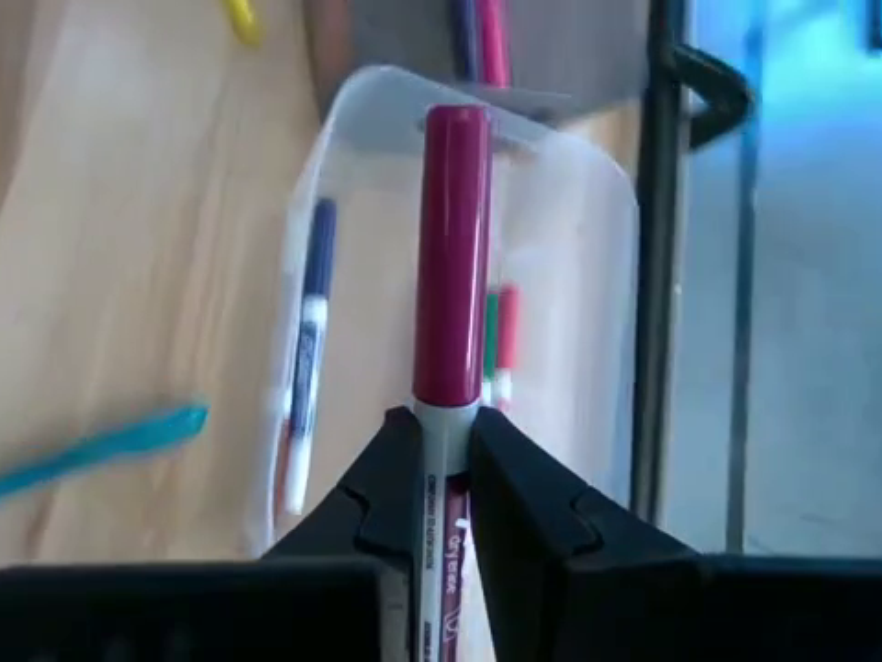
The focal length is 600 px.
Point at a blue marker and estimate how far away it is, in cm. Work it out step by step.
Position in the image: (320, 245)
Edge pixels: (292, 513), (326, 199)
Size in pixels = √((326 − 292)² + (513 − 199)²) = 316 px
Physical size ≈ 13.9 cm
Depth = focal length × physical size / size in pixels = 600 × 13.9 / 316 = 26.4 cm
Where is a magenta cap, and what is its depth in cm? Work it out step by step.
Position in the image: (456, 177)
Edge pixels: (446, 406), (459, 108)
Size in pixels = √((459 − 446)² + (406 − 108)²) = 298 px
Physical size ≈ 4.6 cm
Depth = focal length × physical size / size in pixels = 600 × 4.6 / 298 = 9.3 cm
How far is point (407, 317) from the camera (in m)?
0.293
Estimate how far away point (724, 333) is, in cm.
195.2
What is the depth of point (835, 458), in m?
2.016
